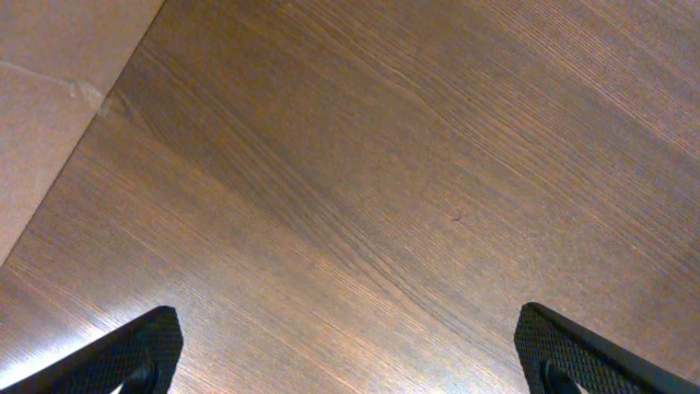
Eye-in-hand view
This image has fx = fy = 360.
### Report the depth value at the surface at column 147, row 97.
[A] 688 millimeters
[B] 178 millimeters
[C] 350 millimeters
[C]

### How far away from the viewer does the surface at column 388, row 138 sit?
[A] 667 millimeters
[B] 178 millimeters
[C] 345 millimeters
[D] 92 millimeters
[C]

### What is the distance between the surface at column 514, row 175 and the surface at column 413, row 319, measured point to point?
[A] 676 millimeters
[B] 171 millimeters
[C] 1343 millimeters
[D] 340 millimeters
[B]

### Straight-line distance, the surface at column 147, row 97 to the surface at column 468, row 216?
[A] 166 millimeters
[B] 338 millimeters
[B]

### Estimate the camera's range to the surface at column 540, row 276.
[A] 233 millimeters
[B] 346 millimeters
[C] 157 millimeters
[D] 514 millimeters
[B]

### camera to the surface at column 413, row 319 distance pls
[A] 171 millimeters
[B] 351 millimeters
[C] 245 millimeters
[B]

